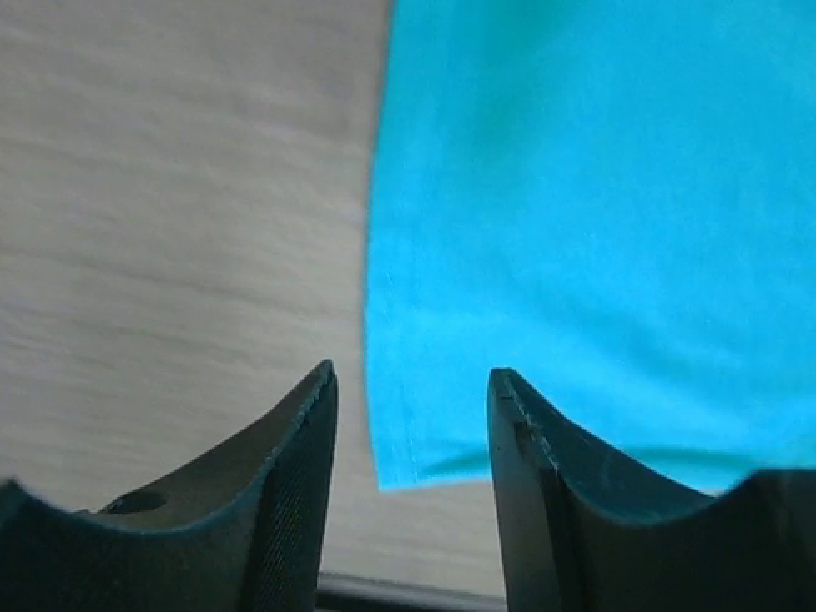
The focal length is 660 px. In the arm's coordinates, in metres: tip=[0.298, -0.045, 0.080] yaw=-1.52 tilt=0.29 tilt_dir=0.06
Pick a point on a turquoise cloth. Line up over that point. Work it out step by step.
Turquoise cloth: at (669, 189)
Spot straight below the gripper: (419, 229)
Offset right in the image ≈ 0.075 m
Offset up in the image ≈ 0.016 m
Image right, in the arm's axes = (cos(yaw), sin(yaw)) = (cos(-1.52), sin(-1.52)) = (0.051, -0.999)
Image up, in the arm's axes = (-sin(yaw), cos(yaw)) = (0.999, 0.051)
Move = offset right * image right + offset up * image up = 0.075 * (0.051, -0.999) + 0.016 * (0.999, 0.051) = (0.020, -0.074) m
Goal = tip + move = (0.298, -0.045) + (0.020, -0.074) = (0.318, -0.119) m
Length of the move = sqrt(0.020^2 + (-0.074)^2) = 0.077 m
Lined up to begin with (within 0.02 m)? 0.077 >= 0.02, so no
